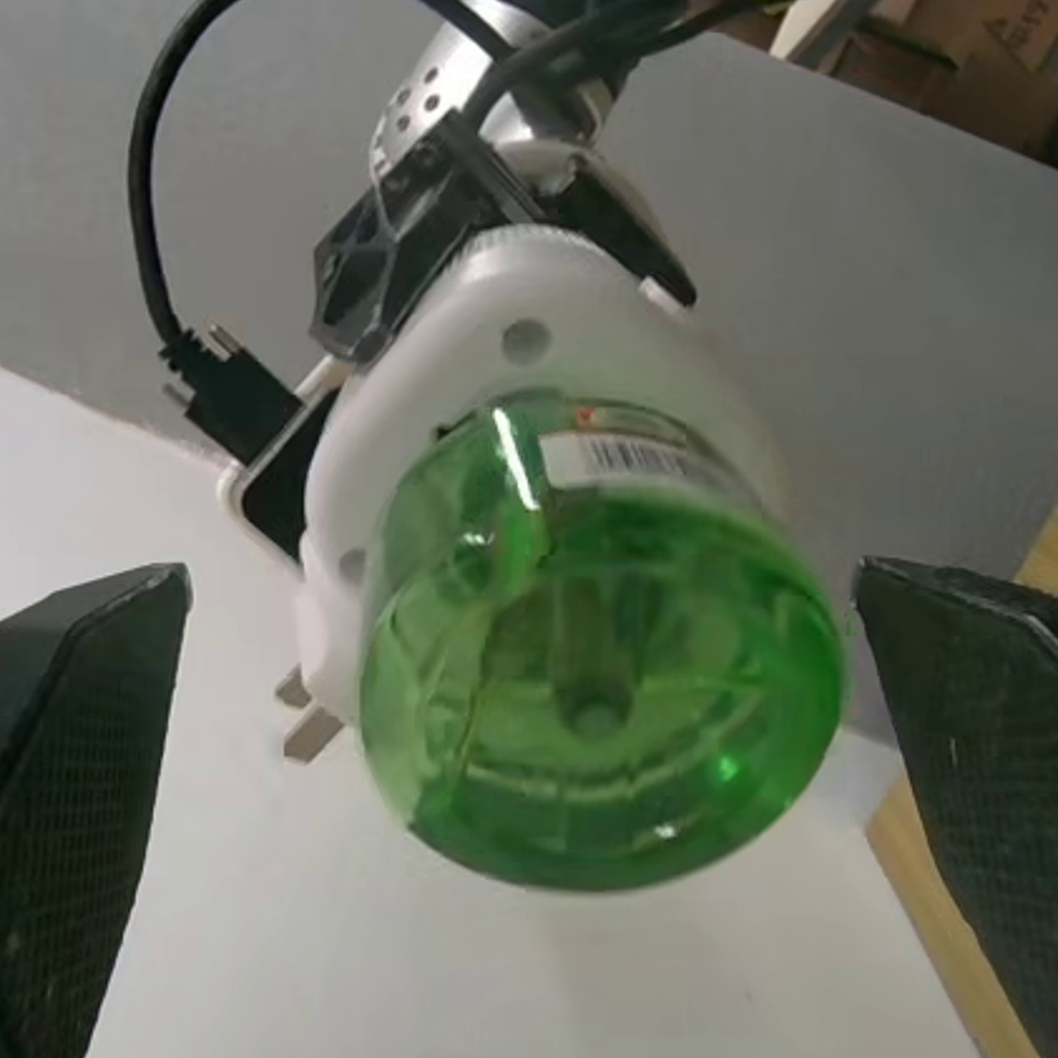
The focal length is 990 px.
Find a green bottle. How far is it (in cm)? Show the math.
Location: (604, 677)
Endpoints: (369, 630), (843, 658)
Span in the image = √((843 − 369)² + (658 − 630)²) = 475 px
Actual span ≈ 5.0 cm
Distance from the camera = focal length × actual span / span in the image = 990 × 5.0 / 475 = 10.4 cm
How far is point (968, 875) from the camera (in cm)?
8.3
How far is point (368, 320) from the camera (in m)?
0.173
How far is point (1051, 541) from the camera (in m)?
0.499
